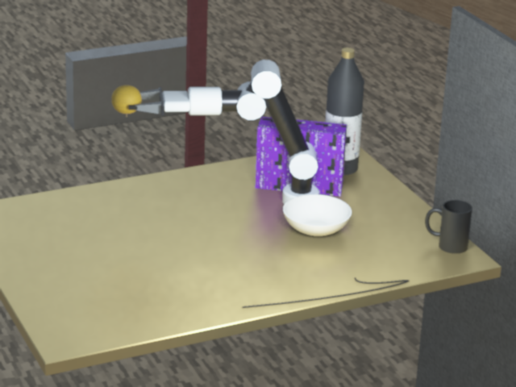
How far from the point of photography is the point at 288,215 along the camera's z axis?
3.524 m

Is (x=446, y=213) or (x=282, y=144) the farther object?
(x=282, y=144)

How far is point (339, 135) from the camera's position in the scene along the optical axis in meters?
3.604

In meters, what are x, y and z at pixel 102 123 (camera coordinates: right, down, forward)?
(-0.606, -0.272, 6.021)

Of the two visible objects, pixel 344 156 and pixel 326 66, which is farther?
pixel 326 66

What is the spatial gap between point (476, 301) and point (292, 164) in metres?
0.796

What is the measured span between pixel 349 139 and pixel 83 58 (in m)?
2.339

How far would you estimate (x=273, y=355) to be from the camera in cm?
461.4

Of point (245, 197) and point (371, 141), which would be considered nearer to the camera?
point (245, 197)

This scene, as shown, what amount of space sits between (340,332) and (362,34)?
8.400 feet

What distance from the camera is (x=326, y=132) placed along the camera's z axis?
361.0 centimetres

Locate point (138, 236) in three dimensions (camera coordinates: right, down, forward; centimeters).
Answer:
(-26.9, 9.7, 346.4)

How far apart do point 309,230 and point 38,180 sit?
91.81 inches

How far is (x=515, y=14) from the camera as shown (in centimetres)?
678.6

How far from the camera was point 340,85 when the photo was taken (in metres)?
3.675

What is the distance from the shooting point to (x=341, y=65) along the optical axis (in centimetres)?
367.9

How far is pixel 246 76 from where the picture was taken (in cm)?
652.5
